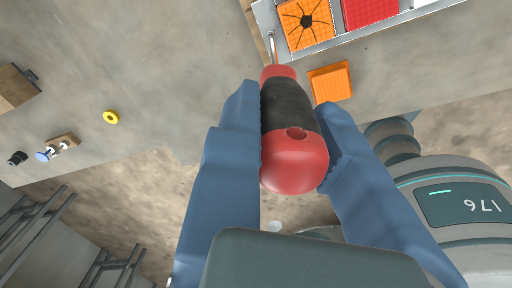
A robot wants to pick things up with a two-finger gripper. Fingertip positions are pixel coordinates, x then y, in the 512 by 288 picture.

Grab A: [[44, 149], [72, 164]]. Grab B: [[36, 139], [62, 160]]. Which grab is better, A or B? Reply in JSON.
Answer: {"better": "B", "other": "finger_hits_object"}

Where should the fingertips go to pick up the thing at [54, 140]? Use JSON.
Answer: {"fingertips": [[44, 140], [63, 157]]}

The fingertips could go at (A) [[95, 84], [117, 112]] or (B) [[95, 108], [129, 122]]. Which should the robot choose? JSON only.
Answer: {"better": "B", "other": "finger_hits_object"}

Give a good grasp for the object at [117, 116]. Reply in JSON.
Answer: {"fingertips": [[101, 106], [123, 123]]}

